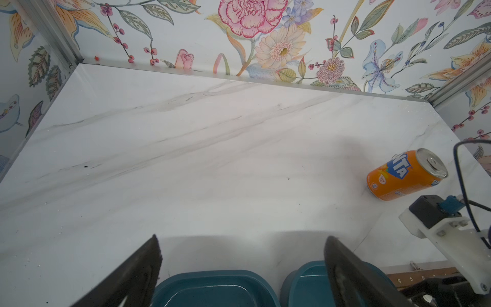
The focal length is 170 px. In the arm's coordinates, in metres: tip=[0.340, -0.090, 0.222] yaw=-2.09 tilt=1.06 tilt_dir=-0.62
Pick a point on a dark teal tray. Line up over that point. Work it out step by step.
Dark teal tray: pixel (237, 288)
Where the gripper would land: (217, 263)
Offset right in the picture ≈ 0.032 m
Offset up in the picture ≈ -0.030 m
Picture right, in the arm's axes = (cos(yaw), sin(yaw)) = (cos(-2.09), sin(-2.09)) = (-0.496, -0.868)
Picture up, in the arm's axes = (-sin(yaw), cos(yaw)) = (0.868, -0.496)
Move = offset right × picture right + offset up × picture up = 0.032 × (-0.496, -0.868) + (-0.030) × (0.868, -0.496) = (-0.042, -0.013) m
New position = tip + move = (0.340, -0.090) + (-0.042, -0.013) = (0.298, -0.103) m
Distance to move = √((-0.042)² + (-0.013)²) = 0.044 m
Lined up before moving (within 0.02 m)? 0.044 ≥ 0.02, so no
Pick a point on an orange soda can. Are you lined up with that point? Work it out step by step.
Orange soda can: pixel (415, 171)
Where the gripper would land: (217, 263)
Offset right in the picture ≈ 0.325 m
Offset up in the picture ≈ 0.124 m
Picture right, in the arm's axes = (cos(yaw), sin(yaw)) = (cos(-2.09), sin(-2.09)) = (-0.496, -0.868)
Picture up, in the arm's axes = (-sin(yaw), cos(yaw)) = (0.868, -0.496)
Move = offset right × picture right + offset up × picture up = 0.325 × (-0.496, -0.868) + 0.124 × (0.868, -0.496) = (-0.054, -0.344) m
New position = tip + move = (0.340, -0.090) + (-0.054, -0.344) = (0.286, -0.434) m
Distance to move = √((-0.054)² + (-0.344)²) = 0.348 m
Lined up (within 0.02 m)? 0.348 ≥ 0.02, so no
